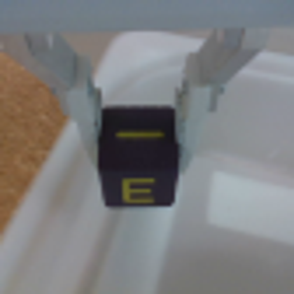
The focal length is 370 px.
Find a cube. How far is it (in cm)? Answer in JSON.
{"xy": [138, 162], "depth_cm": 17.0}
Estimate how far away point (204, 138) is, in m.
0.31
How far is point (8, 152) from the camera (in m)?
0.32
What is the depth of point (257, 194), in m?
0.30
